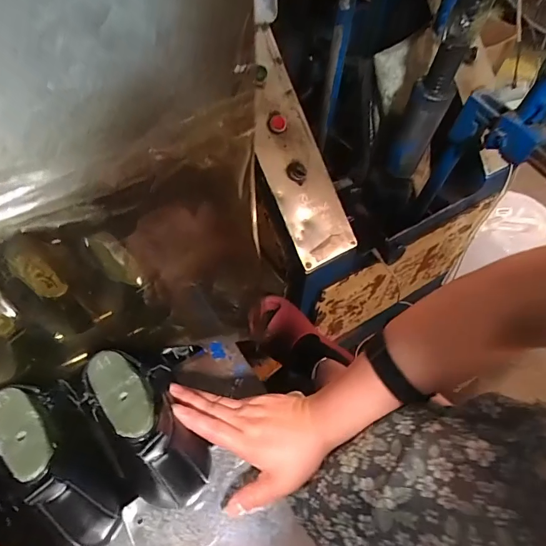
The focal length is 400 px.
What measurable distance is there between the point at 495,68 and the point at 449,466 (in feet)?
5.192

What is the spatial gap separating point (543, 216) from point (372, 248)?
880 mm

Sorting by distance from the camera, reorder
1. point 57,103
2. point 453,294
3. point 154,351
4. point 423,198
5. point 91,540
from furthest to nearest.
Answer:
point 423,198
point 154,351
point 91,540
point 453,294
point 57,103

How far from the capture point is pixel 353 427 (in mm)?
381

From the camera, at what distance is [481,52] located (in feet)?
4.011

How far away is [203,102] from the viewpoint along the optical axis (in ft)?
0.879

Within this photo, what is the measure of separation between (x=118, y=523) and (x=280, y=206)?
53.1cm

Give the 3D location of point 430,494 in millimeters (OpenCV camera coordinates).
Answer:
(117, 165, 294)

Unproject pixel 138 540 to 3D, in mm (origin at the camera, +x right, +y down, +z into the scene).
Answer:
(-128, 255, 377)

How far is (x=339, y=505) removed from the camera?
35.1cm

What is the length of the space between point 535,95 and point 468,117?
0.362 feet

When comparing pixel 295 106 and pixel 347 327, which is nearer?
pixel 295 106

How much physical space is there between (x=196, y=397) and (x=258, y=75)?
0.540m

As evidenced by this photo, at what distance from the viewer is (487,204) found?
1021 millimetres

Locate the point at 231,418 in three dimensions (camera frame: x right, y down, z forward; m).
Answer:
(-0.043, 0.149, 0.407)

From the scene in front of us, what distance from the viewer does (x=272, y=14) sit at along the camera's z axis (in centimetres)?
65.1

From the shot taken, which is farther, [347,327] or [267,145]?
[347,327]

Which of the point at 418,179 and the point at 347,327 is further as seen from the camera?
the point at 347,327

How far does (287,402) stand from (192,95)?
1.037 ft

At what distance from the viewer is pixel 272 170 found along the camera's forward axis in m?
0.713

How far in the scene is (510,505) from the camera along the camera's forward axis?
0.954ft

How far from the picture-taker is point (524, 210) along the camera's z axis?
1314 mm

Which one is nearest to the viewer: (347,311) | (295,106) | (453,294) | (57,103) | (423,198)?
(57,103)
